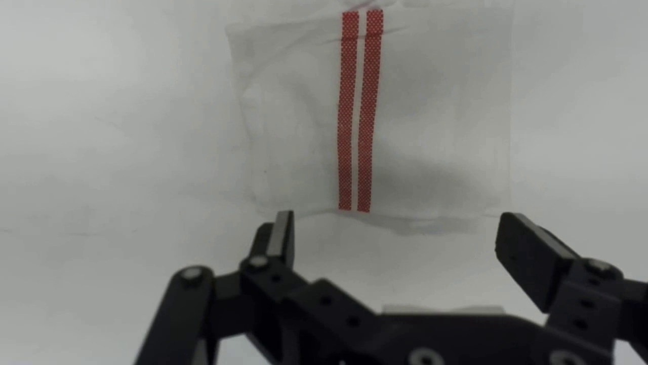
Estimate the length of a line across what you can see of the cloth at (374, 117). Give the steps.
Real size ≈ 20.2 cm
Edges: (242, 117), (510, 117)
Apparent size = 510 − 242 = 268 px
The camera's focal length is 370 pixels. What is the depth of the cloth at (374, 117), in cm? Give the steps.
Depth = focal length × real size ÷ apparent size = 370 × 20.2 ÷ 268 = 27.9 cm
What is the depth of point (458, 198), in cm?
29.9
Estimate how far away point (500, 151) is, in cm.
29.4
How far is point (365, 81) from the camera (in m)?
0.260
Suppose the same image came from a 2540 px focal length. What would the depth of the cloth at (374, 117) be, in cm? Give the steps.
Depth = focal length × real size ÷ apparent size = 2540 × 20.2 ÷ 268 = 191.4 cm
